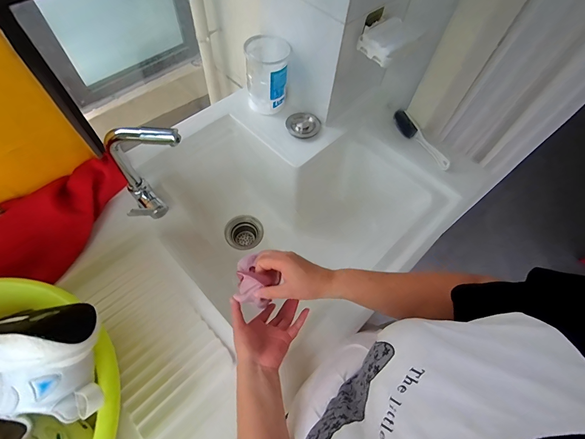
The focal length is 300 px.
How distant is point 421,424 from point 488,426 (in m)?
0.05

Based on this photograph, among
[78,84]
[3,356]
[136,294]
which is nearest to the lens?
[3,356]

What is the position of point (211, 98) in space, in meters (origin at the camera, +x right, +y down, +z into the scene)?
(-0.394, -0.589, 1.485)

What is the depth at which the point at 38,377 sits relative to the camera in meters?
0.34

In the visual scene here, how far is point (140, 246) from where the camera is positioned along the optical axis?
64.2 cm

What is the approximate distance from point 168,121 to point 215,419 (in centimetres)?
126.5

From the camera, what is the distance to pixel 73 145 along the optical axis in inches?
24.17

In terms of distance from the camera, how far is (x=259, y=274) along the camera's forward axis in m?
0.46

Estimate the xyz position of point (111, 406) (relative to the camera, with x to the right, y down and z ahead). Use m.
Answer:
(-0.232, 0.239, 0.390)

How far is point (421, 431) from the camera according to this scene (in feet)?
0.73

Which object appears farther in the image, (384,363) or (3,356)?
(3,356)

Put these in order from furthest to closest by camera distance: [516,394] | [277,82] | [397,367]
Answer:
[277,82], [397,367], [516,394]

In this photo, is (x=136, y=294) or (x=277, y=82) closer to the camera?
(x=136, y=294)

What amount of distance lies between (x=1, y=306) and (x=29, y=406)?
0.647 ft

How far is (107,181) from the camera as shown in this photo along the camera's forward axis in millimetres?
660

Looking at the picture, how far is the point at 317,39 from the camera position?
652 millimetres

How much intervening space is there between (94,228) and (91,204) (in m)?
0.05

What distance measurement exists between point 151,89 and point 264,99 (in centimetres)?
76.8

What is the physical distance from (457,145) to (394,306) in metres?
0.97

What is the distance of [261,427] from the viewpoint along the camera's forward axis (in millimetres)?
396

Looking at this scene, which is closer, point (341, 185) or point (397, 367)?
point (397, 367)

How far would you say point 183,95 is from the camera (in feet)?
4.32

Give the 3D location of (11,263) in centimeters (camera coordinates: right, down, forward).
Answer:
(-50.8, 8.0, 55.2)
